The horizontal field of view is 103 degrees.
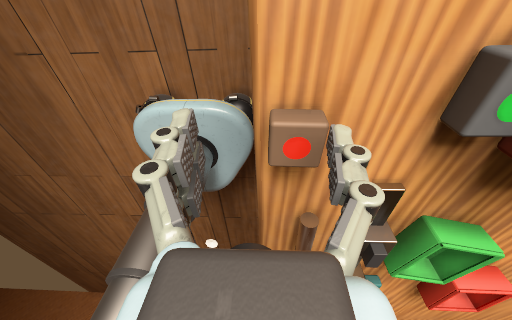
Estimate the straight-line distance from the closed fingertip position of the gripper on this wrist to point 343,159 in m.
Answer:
0.054

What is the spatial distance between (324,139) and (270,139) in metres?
0.045

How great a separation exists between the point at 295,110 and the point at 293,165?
49 millimetres

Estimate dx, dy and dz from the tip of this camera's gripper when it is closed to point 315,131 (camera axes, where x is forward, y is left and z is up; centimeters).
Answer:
(2.1, -4.3, 0.9)

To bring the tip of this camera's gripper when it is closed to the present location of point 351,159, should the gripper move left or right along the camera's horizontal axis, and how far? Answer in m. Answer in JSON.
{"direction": "right", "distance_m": 0.047}

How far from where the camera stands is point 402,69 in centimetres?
15.9

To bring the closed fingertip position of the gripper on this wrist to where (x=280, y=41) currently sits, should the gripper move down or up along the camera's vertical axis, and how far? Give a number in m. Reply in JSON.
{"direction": "up", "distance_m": 0.072}

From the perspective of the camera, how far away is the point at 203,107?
2.517 feet

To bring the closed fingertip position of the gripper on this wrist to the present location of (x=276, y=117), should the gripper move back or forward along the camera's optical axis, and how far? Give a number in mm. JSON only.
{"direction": "forward", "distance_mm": 25}

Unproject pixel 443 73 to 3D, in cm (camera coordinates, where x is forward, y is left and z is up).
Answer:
(16.0, -14.5, 6.7)

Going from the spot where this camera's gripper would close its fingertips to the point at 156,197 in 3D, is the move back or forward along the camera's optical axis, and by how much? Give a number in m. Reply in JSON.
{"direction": "back", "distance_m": 0.066}

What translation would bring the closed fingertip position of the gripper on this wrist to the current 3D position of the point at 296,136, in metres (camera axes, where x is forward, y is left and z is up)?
(0.025, -0.028, 0.005)

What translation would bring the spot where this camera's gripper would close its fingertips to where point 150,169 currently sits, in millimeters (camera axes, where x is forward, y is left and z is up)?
(-56, 50, -18)

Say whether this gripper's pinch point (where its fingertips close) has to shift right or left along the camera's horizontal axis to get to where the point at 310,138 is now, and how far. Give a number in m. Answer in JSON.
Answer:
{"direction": "right", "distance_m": 0.040}

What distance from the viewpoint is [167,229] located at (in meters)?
0.070

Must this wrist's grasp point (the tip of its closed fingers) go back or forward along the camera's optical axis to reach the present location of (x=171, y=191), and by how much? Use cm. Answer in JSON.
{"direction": "back", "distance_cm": 6.4}

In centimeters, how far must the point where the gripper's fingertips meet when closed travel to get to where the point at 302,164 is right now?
6.1

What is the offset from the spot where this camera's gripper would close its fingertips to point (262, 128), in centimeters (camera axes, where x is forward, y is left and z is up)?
(5.6, -0.1, 1.6)

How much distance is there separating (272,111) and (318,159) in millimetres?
59

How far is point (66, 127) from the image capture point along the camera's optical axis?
1.160 m
